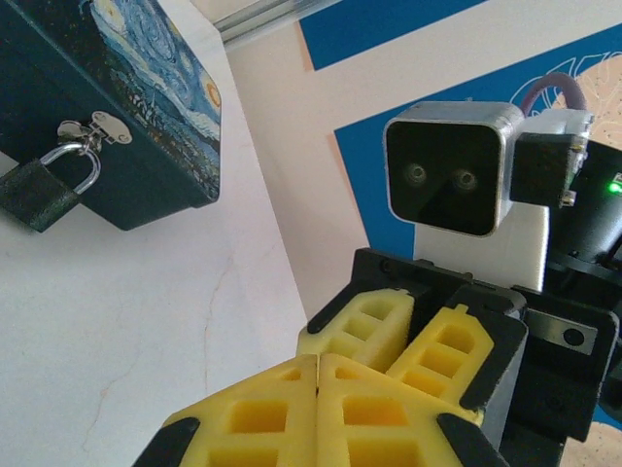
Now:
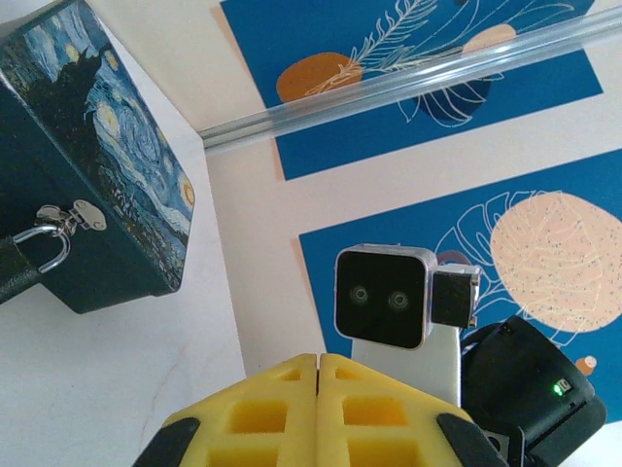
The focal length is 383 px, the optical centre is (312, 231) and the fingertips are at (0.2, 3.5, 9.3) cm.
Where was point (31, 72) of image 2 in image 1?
out of view
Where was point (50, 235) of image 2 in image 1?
[76, 154]
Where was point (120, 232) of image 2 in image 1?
[146, 143]
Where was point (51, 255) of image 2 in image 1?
[83, 175]
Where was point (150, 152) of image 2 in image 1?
[163, 48]
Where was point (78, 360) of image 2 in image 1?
[133, 274]
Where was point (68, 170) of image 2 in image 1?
[75, 76]
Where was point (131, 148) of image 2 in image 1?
[142, 45]
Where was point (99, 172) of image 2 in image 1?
[111, 77]
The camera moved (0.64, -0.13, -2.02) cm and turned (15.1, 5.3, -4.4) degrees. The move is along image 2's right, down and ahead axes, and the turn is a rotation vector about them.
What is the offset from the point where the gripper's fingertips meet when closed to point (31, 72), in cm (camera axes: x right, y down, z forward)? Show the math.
Same point in image 1: out of view, so can't triangulate
Depth by eye ≈ 18.3 cm
Right of the camera ≈ -13.6 cm
Down from the camera ≈ -7.7 cm
From the fingertips = (right, down, depth) − fingertips = (-13.6, -7.7, 18.3) − (0.2, 3.5, 9.3) = (-13.8, -11.2, 9.0) cm
Would the fingertips close on that exact spot? no
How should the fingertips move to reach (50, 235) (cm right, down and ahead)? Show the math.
Same point in image 1: (76, 154)
Lens distortion: small, but there's too little parallax to triangulate reliably
Depth by eye ≈ 21.7 cm
Right of the camera ≈ -15.0 cm
Down from the camera ≈ 0.3 cm
From the fingertips = (right, down, depth) − fingertips = (-15.0, 0.3, 21.7) − (0.2, 3.5, 9.3) = (-15.2, -3.2, 12.4) cm
Would the fingertips close on that exact spot? no
